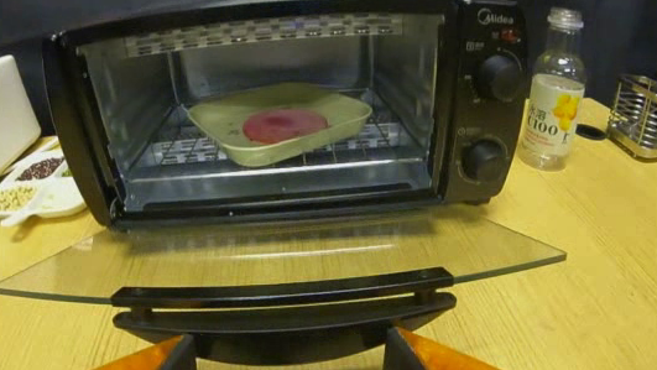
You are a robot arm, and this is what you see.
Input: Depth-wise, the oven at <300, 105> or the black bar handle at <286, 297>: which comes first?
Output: the black bar handle
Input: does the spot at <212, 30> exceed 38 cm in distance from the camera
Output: no
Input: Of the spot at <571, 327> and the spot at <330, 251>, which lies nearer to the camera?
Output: the spot at <571, 327>
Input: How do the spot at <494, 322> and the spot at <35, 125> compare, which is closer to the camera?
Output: the spot at <494, 322>
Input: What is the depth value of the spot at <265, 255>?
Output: about 28.3 cm
